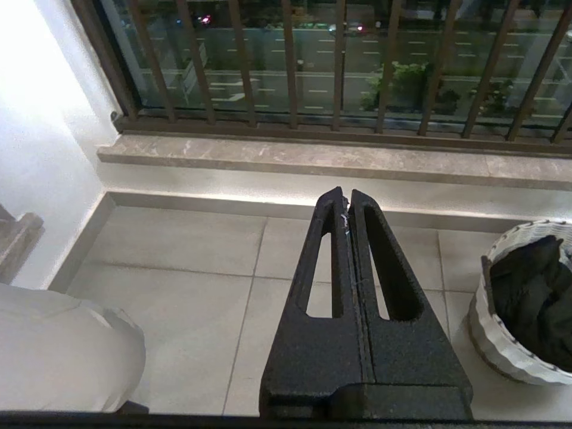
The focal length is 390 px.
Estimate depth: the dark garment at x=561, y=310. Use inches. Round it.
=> 31
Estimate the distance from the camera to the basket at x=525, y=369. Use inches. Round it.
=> 31
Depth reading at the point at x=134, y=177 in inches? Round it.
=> 53
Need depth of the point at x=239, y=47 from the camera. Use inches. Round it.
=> 41
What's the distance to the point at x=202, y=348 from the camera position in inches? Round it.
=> 44
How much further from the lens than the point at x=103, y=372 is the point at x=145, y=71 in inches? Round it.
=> 27
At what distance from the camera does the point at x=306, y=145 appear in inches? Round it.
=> 47
